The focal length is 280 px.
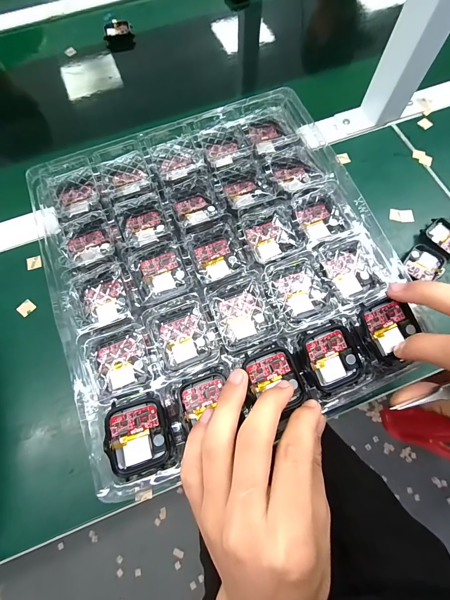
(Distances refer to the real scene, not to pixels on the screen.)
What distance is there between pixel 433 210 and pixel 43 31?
44.57 inches

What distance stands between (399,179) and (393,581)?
1.514 feet

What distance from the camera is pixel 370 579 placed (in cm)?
30.8

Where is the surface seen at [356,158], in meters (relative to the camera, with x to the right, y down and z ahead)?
(0.172, -0.185, 0.366)

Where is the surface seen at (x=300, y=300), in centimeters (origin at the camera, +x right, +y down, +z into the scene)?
(6.2, 0.0, 23.1)

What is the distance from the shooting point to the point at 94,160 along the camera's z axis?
10.25 inches

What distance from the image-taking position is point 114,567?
788 mm

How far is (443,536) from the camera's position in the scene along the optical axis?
2.707 feet

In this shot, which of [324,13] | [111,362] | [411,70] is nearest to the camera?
[111,362]

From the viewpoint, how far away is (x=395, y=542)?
33.0 cm

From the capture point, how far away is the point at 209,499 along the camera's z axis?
162 millimetres

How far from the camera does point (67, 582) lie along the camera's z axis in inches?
30.40

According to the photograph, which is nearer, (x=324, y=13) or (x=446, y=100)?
(x=446, y=100)

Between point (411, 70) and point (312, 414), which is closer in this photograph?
point (312, 414)

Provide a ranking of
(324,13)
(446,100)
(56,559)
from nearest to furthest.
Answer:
(446,100), (56,559), (324,13)

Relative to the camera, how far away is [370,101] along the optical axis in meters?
0.37

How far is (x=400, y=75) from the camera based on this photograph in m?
0.32

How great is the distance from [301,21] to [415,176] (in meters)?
1.15

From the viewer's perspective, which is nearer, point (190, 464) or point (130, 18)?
point (190, 464)

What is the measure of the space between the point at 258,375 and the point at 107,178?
8.84 inches

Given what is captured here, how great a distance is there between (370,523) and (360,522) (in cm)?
1.2

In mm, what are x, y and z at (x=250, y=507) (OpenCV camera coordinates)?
(13, 108, 146)

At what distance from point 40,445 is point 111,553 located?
0.81 m
